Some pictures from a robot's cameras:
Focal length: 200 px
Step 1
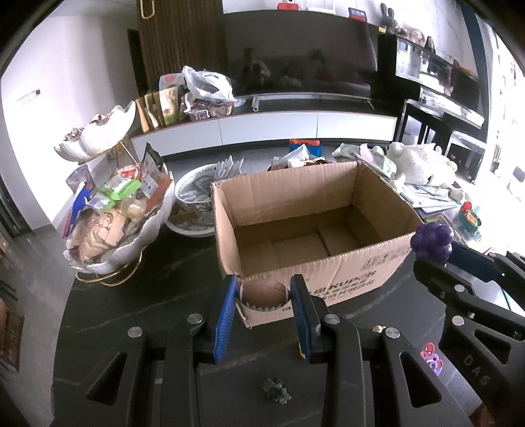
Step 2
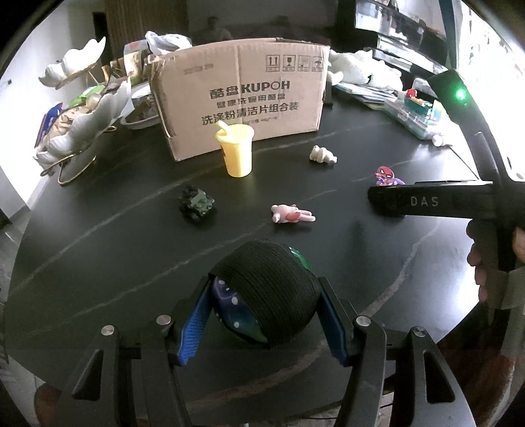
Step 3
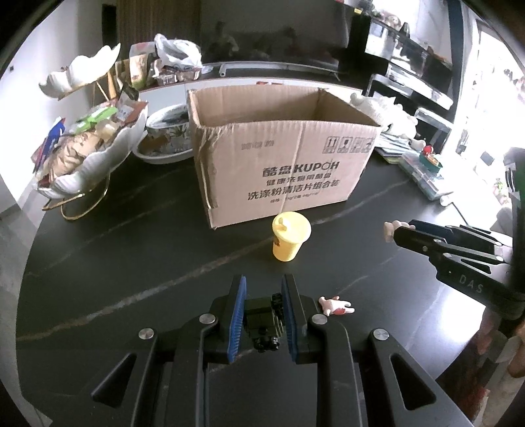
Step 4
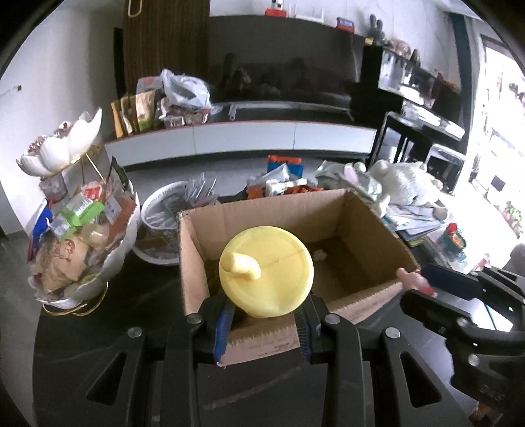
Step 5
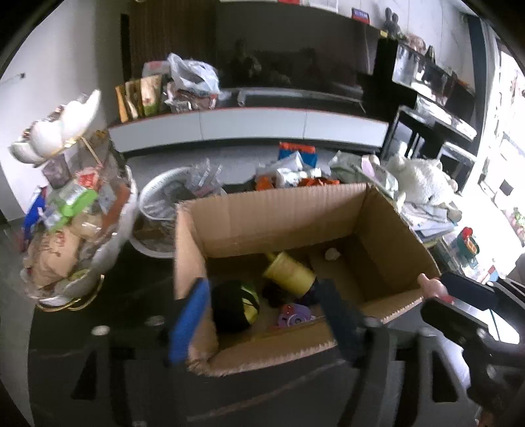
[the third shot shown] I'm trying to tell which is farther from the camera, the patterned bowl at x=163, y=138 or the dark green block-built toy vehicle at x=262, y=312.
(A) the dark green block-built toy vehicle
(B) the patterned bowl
(B) the patterned bowl
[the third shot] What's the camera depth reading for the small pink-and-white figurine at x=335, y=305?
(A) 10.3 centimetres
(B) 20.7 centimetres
(B) 20.7 centimetres
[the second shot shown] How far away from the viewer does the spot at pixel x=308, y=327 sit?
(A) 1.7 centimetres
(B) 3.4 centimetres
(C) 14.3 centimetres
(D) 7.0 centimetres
(C) 14.3 centimetres
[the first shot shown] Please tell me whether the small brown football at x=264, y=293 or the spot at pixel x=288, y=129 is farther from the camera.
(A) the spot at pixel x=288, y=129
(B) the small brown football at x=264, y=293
(A) the spot at pixel x=288, y=129
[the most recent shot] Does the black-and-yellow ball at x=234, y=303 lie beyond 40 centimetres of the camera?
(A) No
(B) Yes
(A) No
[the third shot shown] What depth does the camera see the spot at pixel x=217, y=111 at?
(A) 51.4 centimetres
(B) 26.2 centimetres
(B) 26.2 centimetres
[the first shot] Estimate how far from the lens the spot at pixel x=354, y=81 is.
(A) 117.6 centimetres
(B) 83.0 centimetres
(A) 117.6 centimetres
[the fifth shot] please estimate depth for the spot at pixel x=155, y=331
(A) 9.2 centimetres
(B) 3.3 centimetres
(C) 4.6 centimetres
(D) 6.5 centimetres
(D) 6.5 centimetres
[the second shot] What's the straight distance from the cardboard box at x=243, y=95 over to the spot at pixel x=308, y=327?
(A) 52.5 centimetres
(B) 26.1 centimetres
(B) 26.1 centimetres
